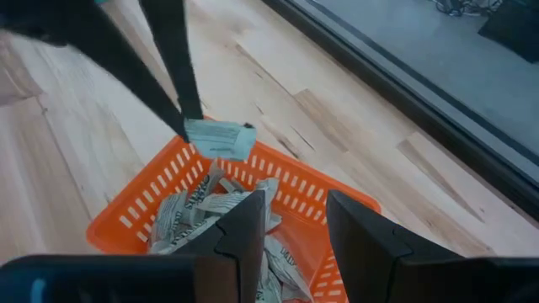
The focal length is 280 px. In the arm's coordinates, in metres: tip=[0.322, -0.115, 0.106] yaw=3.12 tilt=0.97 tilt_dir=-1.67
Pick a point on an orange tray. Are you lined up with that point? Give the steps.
Orange tray: pixel (177, 169)
Spot straight below the gripper: (268, 262)
Gap right in the image ≈ -0.072 m
Gap up in the image ≈ 0.060 m
Image right, in the arm's axes = (cos(yaw), sin(yaw)) = (cos(3.12), sin(3.12)) = (-1.000, 0.022)
Image up, in the arm's axes = (-sin(yaw), cos(yaw)) = (-0.022, -1.000)
Move = gap right * image right + gap up * image up = -0.072 * (-1.000, 0.022) + 0.060 * (-0.022, -1.000) = (0.071, -0.062) m
Target = tip + move = (0.322, -0.115) + (0.071, -0.062) = (0.393, -0.177) m
Length of the move = sqrt(0.071^2 + (-0.062)^2) = 0.094 m
Lined up (within 0.02 m)? 0.094 >= 0.02, so no
